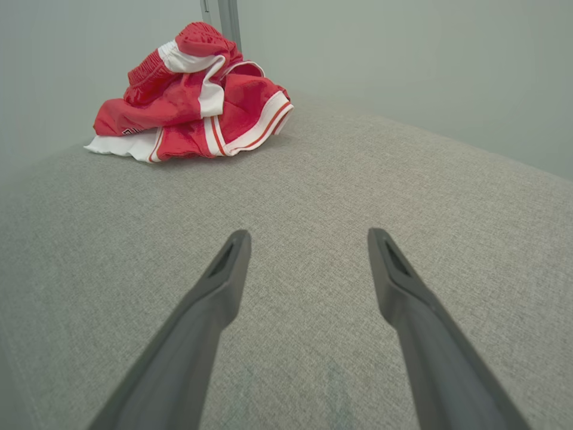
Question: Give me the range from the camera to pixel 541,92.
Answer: It's 0.501 m away.

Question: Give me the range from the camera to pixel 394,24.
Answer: It's 0.615 m away.

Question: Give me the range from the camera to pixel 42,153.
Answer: It's 0.646 m away.

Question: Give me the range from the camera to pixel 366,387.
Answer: It's 0.156 m away.

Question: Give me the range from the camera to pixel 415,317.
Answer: It's 0.073 m away.

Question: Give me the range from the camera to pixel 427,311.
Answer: It's 0.072 m away.

